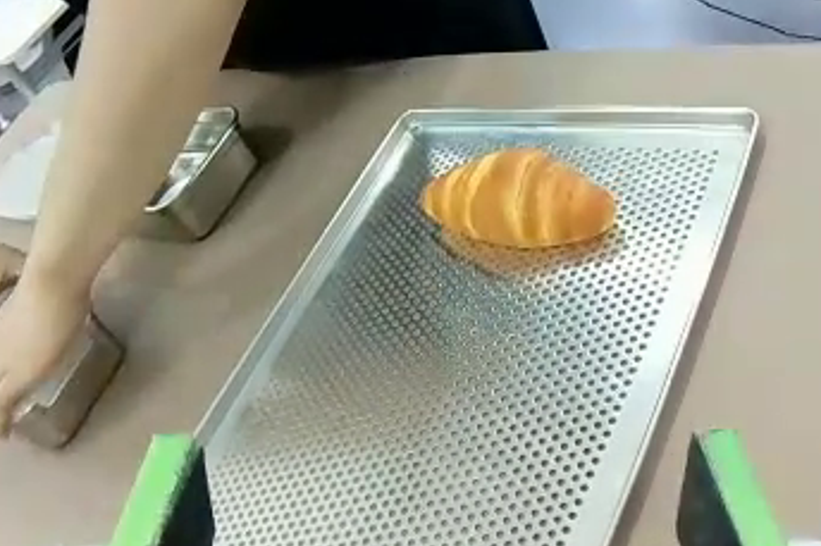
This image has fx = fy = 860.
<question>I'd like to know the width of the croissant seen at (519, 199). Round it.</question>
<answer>0.06 meters</answer>
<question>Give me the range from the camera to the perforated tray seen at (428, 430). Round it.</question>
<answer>0.50 meters</answer>
